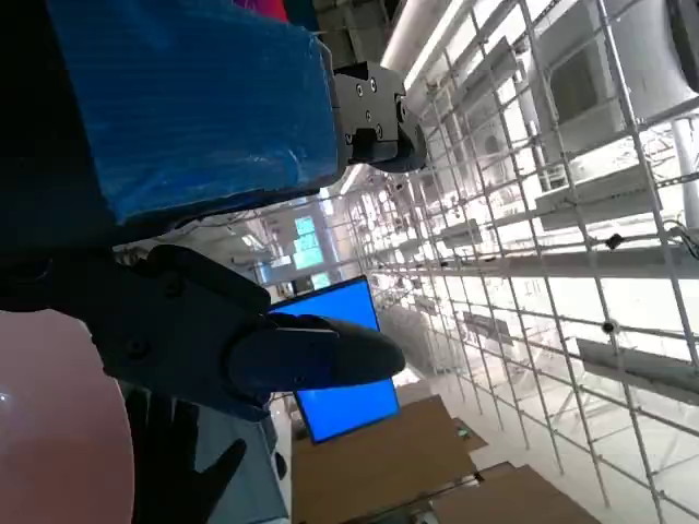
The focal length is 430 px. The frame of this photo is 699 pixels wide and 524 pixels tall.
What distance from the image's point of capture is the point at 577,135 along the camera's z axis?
2.909 metres

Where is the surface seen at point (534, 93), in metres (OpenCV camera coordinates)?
(1.402, -1.289, 3.194)

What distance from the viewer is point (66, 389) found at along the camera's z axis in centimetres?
34.6

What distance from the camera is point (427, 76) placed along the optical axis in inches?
182.58

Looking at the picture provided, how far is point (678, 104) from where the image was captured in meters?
2.246

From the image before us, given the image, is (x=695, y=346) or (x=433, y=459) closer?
(x=695, y=346)

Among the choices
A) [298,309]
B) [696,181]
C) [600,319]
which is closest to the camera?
[298,309]

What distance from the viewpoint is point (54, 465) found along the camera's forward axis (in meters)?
0.332

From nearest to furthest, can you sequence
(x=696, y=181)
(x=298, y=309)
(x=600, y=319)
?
(x=298, y=309) → (x=696, y=181) → (x=600, y=319)

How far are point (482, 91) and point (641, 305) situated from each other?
2.208m

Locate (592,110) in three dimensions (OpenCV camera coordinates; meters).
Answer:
(1.563, -0.985, 2.713)

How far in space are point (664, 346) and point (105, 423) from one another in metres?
3.226

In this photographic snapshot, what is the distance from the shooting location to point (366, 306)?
58.58 inches

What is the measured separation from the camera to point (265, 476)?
1094 mm

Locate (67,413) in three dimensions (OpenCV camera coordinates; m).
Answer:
(-0.229, 0.121, 0.346)

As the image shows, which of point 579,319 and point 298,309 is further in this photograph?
point 579,319

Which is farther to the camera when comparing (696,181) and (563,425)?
(563,425)

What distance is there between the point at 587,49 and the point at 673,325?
5.893ft

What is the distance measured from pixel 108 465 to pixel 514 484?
3642 mm

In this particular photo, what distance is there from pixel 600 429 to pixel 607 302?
1127mm

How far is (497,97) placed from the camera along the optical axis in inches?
137.42

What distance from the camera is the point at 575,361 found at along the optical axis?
11.609 ft

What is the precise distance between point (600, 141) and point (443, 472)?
286.4cm
